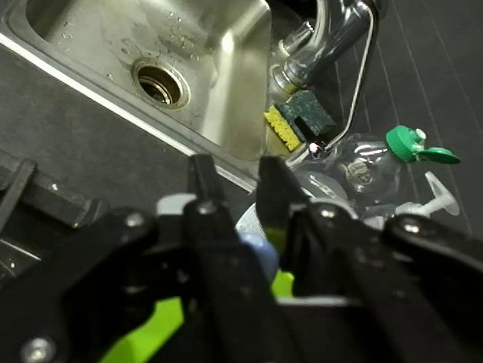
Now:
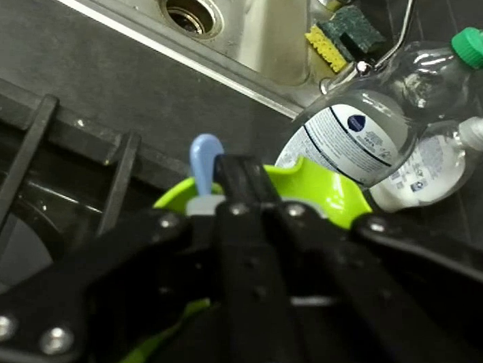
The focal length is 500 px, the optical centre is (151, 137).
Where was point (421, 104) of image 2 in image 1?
[359, 189]
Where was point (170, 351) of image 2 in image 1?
on the gripper
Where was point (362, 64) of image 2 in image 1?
[314, 145]
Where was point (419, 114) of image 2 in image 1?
[359, 198]
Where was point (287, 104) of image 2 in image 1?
[245, 178]
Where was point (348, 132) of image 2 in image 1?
hidden
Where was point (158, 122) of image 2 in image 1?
[124, 187]
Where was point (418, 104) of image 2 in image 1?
[357, 189]
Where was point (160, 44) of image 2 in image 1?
[130, 114]
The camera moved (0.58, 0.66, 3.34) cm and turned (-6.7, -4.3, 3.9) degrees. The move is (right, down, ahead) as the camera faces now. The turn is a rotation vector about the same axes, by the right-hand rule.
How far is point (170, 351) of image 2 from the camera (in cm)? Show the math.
Match in image 1: it moves with the camera, so can't triangulate
Estimated depth ≈ 8.4 cm
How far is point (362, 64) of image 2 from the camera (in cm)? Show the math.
Match in image 1: (314, 145)
Lens distortion: small
Without the rotation = (314, 145) rotated by (6.7, 4.3, -3.9) degrees = (356, 73)
Parallax in y = 73 − 64 = 9 px, too small to triangulate
Estimated depth ≈ 57.8 cm
